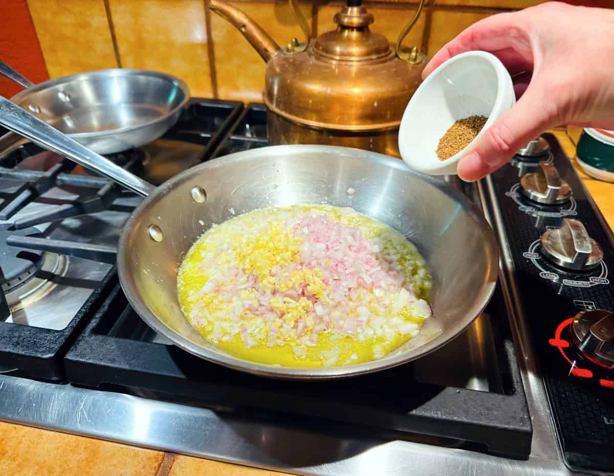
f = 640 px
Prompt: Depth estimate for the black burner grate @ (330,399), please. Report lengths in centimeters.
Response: Roughly 35.7 cm.

